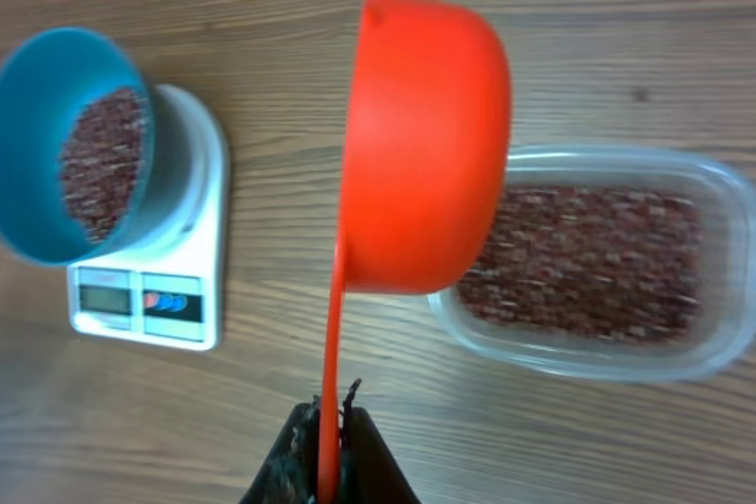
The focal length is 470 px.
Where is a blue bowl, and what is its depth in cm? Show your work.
Location: (67, 67)
Endpoints: (34, 260), (96, 33)
Size in the image = sqrt((96 - 34)^2 + (260 - 33)^2) = 235 px
Real size: about 16.5 cm
Depth = focal length * real size / size in the image = 470 * 16.5 / 235 = 33.0 cm
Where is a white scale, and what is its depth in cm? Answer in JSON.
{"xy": [145, 289], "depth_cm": 39.9}
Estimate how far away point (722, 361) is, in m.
0.223
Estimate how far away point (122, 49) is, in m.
0.438
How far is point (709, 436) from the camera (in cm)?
28.3
